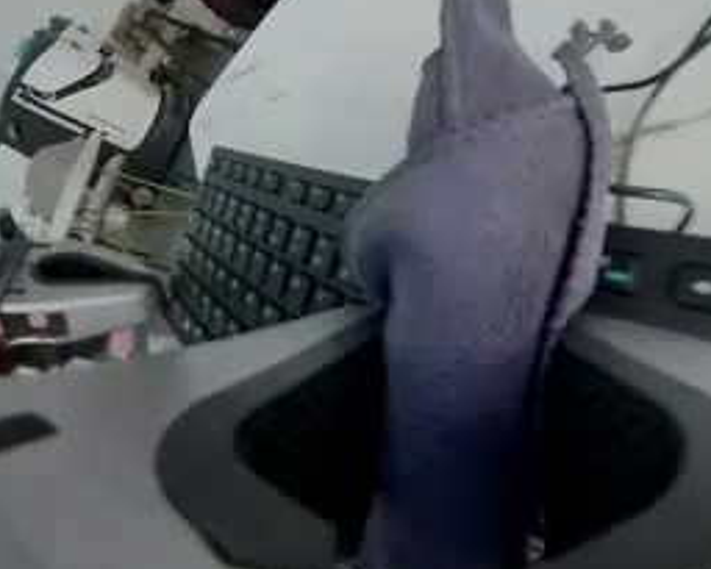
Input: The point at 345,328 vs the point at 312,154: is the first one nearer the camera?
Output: yes
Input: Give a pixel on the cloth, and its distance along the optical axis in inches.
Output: 481,215, 3.3 inches
